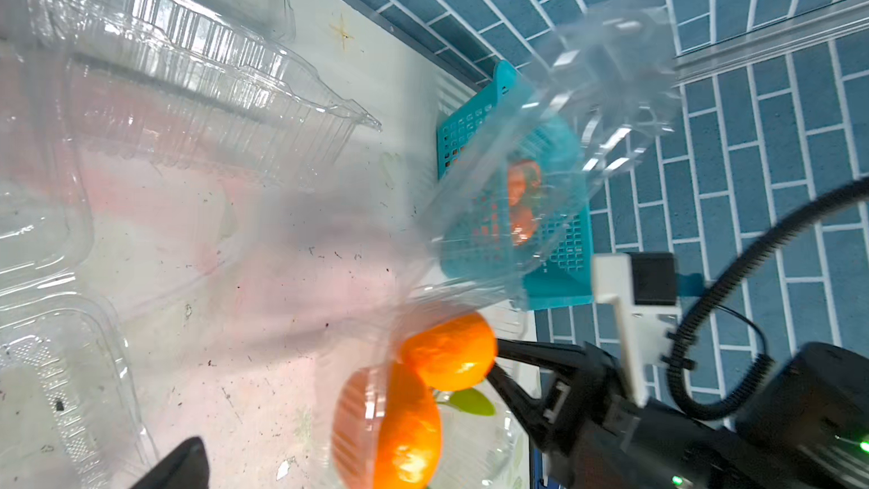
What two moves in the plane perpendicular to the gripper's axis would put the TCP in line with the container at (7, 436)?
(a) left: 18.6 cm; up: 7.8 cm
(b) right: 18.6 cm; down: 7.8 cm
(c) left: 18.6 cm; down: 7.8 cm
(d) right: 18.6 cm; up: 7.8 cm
c
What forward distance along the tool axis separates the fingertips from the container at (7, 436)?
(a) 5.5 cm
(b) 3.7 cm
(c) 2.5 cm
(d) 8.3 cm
a
